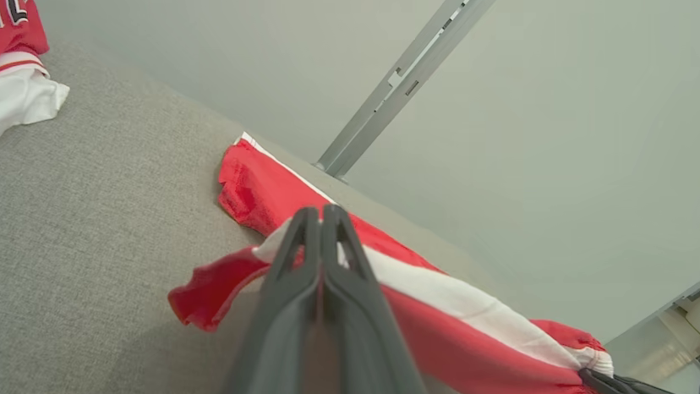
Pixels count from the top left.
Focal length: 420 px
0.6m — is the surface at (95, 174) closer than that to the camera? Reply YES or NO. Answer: YES
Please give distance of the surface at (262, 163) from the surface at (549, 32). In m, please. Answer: About 0.703m apart.
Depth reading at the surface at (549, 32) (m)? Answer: It's about 0.837m away.
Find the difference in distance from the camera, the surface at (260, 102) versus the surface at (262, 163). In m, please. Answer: 0.400m farther.
